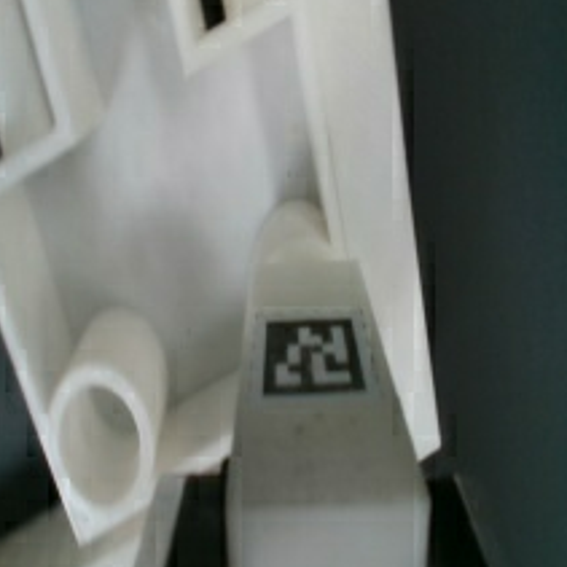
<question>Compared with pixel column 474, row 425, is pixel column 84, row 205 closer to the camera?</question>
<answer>Yep.</answer>
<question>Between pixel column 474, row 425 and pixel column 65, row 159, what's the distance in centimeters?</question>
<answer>17.8 cm.</answer>
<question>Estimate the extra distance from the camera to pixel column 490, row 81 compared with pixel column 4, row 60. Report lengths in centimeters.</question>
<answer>2.5 cm.</answer>
